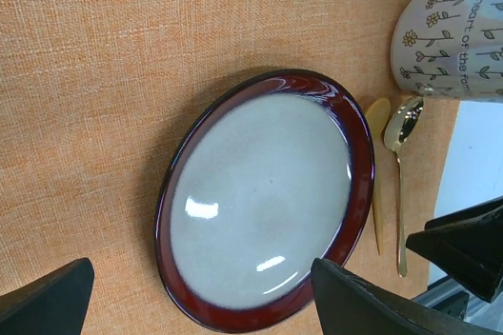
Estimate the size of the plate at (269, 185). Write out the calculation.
Actual size ≈ 19.4 cm
Edge pixels: (202, 325), (326, 77)
Size in pixels = √((326 - 202)² + (325 - 77)²) = 277 px
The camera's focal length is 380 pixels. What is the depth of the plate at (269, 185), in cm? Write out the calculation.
Distance = focal length × actual size / size in pixels = 380 × 19.4 / 277 = 26.6 cm
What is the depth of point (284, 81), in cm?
24.1
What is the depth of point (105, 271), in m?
0.24
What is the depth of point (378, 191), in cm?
35.4
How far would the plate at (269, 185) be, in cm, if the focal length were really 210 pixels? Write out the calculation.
Distance = focal length × actual size / size in pixels = 210 × 19.4 / 277 = 14.7 cm
